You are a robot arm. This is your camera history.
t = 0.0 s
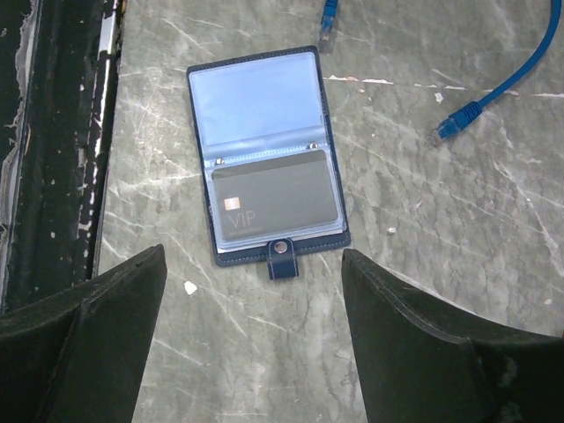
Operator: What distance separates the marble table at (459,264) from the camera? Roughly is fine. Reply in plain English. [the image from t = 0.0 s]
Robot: The camera is 0.30 m from the marble table at (459,264).
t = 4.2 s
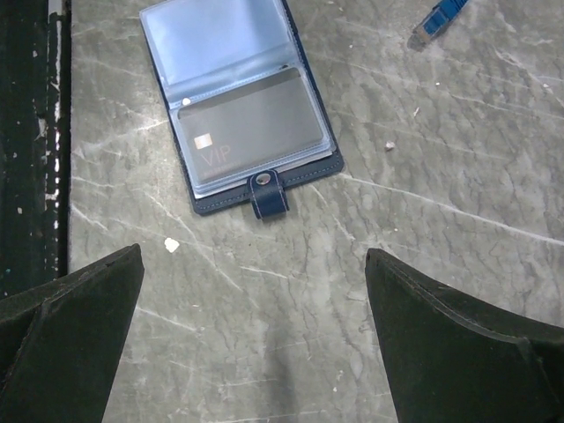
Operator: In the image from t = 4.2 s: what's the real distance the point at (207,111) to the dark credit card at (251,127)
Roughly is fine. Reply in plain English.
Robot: My estimate is 0.03 m.
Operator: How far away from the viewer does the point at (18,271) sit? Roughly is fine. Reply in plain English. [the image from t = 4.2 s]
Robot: Depth: 0.26 m.
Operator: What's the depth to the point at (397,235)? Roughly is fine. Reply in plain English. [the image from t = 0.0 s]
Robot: About 0.30 m from the camera.
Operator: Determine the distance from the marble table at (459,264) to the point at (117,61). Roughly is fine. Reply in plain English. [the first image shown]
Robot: About 0.31 m.
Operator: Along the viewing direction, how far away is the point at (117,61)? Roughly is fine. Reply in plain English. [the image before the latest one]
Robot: It's 0.30 m away.
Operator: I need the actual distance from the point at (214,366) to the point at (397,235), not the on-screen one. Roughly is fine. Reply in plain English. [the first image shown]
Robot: roughly 0.17 m
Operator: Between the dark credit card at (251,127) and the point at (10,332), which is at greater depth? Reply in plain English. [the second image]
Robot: Probably the dark credit card at (251,127).
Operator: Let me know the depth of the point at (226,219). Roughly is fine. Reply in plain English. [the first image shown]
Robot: About 0.28 m.
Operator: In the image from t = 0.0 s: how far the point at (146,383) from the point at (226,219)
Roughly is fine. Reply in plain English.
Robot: I get 0.14 m.
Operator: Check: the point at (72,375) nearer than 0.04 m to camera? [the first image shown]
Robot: No.
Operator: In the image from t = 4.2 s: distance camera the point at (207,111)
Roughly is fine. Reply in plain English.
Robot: It's roughly 0.25 m from the lens.
